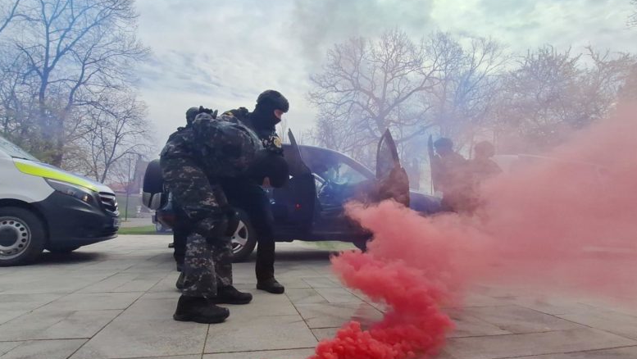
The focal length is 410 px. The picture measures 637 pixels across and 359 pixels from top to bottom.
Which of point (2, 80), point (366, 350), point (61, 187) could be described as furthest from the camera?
point (2, 80)

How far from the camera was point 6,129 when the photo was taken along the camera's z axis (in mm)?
15218

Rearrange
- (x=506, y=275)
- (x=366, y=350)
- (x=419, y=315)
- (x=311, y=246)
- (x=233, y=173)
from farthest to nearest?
1. (x=311, y=246)
2. (x=506, y=275)
3. (x=233, y=173)
4. (x=419, y=315)
5. (x=366, y=350)

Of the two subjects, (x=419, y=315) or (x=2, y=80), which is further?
(x=2, y=80)

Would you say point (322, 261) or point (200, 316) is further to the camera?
point (322, 261)

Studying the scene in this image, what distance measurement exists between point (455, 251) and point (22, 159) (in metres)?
6.09

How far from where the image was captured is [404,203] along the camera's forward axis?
11.7ft

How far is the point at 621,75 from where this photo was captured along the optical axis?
410cm

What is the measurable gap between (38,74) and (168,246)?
574 inches

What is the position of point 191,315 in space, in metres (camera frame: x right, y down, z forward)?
(-0.93, 1.00, 2.97)

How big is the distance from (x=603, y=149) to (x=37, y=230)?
6772mm

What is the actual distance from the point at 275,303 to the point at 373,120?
22.7 m

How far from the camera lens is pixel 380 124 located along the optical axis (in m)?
24.3

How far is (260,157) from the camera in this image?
3.29m

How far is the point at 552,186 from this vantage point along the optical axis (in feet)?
12.4

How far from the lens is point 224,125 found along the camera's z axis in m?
3.01

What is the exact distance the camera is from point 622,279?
4.05 meters

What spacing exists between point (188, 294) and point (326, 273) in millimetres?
2788

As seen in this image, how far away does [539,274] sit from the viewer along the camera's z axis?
431 cm

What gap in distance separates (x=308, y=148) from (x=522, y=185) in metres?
3.47

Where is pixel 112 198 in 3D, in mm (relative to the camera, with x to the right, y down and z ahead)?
(-3364, 315, 6603)

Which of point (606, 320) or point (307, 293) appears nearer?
point (606, 320)

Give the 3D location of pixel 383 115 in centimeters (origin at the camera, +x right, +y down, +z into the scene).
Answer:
(400, -398, 2547)
